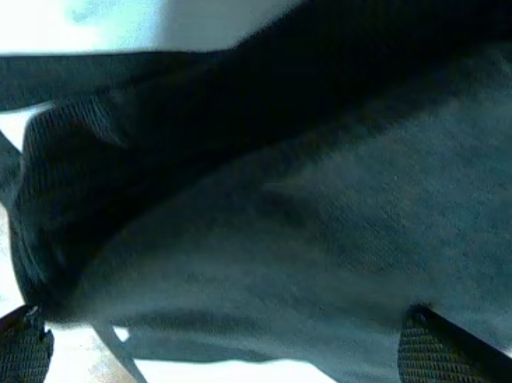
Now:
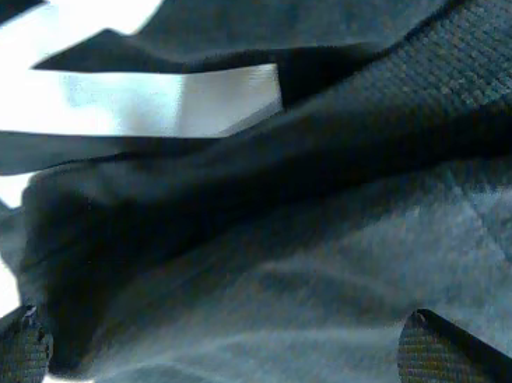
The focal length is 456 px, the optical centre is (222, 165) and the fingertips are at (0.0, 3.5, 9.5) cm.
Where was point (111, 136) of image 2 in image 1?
[119, 52]
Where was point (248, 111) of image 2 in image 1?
[275, 7]
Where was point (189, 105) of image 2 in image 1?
[206, 7]
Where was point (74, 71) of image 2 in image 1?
out of view
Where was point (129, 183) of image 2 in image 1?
[139, 111]
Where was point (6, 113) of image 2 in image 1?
[7, 36]
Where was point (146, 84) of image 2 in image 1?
out of view
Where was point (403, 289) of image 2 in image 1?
[434, 214]
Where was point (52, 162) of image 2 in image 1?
[58, 91]
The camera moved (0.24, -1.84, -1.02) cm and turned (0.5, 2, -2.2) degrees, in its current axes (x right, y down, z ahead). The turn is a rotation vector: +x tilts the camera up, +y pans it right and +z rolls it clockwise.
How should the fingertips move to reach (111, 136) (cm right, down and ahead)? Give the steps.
Same point in image 1: (119, 52)
Lens distortion: small
With the camera's turn undone = (119, 52) rotated by (-0.5, -2, 2.2) degrees = (107, 51)
Disparity in y = 51 - 136 = -85 px
Pixels from centre = 51 - 165 = -114 px
Depth = (focal length × move down - pixels from centre × move ahead) / disparity = (456 × (-1.84) - (-114) × (-1.02)) / (-85) = (-839.04 - 116.28) / (-85) = -955.32 / (-85) = 11.2 cm
Right of the camera = (x - centre x) × depth / focal length = (111 - 222) × 11.2 / 456 = -2.7 cm
Down from the camera = (y - centre y) × depth / focal length = (136 - 165) × 11.2 / 456 = -0.7 cm
Offset = (right, down, depth) - fingertips = (-2.7, -0.7, 11.2) - (0.0, 3.5, 9.5) = (-2.7, -4.2, 1.7) cm
Is that point where the fingertips would close? no
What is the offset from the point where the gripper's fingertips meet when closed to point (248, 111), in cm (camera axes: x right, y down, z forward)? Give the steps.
Same point in image 1: (275, 7)
Lens distortion: small
With the camera's turn undone = (275, 7) rotated by (-0.5, -2, 2.2) degrees = (265, 14)
Disparity in y = 14 - 111 = -97 px
Pixels from centre = 14 - 165 = -151 px
Depth = (focal length × move down - pixels from centre × move ahead) / disparity = (456 × (-1.84) - (-151) × (-1.02)) / (-97) = (-839.04 - 154.02) / (-97) = -993.06 / (-97) = 10.2 cm
Right of the camera = (x - centre x) × depth / focal length = (248 - 222) × 10.2 / 456 = 0.6 cm
Down from the camera = (y - centre y) × depth / focal length = (111 - 165) × 10.2 / 456 = -1.2 cm
Offset = (right, down, depth) - fingertips = (0.6, -1.2, 10.2) - (0.0, 3.5, 9.5) = (0.6, -4.7, 0.7) cm
Is that point where the fingertips would close? no
